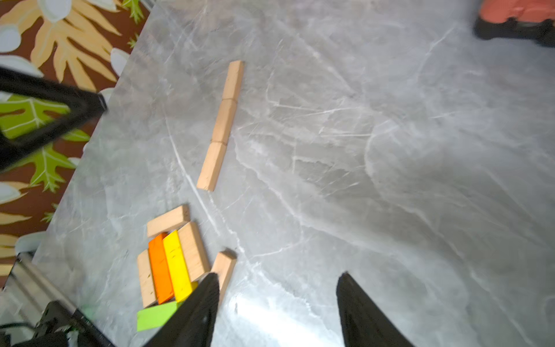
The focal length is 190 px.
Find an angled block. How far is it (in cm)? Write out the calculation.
Location: (189, 235)
Edges: (183, 253), (204, 248)
Size in pixels = √((204 − 183)² + (253 − 248)²) = 22 px
Physical size ≈ 3.1 cm
Depth = focal length × physical size / size in pixels = 190 × 3.1 / 22 = 26.8 cm
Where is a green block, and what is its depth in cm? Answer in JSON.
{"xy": [153, 317], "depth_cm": 27.8}
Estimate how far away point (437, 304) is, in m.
0.19
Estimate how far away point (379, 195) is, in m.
0.23
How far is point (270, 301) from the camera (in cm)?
24.1
